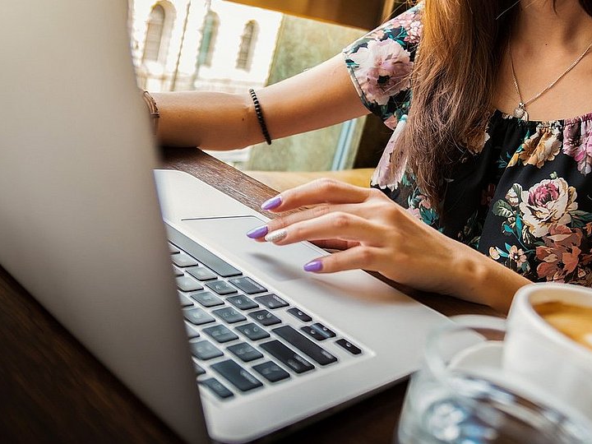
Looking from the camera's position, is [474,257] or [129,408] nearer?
[129,408]

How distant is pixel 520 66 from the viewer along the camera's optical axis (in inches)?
40.1

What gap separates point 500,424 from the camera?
269 millimetres

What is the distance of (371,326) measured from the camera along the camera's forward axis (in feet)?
1.56

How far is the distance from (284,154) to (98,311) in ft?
9.06

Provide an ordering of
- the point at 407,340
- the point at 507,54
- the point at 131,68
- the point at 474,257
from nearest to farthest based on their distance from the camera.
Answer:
the point at 131,68, the point at 407,340, the point at 474,257, the point at 507,54

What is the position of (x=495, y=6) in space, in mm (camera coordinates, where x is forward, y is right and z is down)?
(1015, 320, -346)

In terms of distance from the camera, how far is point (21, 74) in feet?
0.98

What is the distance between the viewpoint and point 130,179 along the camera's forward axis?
25cm

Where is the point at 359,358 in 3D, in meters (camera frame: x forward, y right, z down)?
(0.42, 0.04, 0.09)

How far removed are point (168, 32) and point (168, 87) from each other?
1.08ft

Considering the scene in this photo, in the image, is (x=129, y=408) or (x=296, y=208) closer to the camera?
(x=129, y=408)

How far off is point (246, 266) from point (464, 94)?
1.89ft

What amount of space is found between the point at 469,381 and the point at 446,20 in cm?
83

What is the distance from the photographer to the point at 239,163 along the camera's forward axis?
3.08 m

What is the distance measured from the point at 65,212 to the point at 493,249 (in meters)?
0.76

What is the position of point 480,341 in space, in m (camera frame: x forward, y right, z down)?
(0.29, 0.08, 0.05)

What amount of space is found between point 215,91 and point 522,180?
1.62 ft

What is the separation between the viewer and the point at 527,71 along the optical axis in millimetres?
1007

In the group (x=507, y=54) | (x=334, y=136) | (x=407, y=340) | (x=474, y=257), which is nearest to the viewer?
(x=407, y=340)

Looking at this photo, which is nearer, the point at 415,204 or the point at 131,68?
the point at 131,68

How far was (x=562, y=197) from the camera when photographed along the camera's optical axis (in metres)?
0.91

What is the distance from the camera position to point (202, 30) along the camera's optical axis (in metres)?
3.10
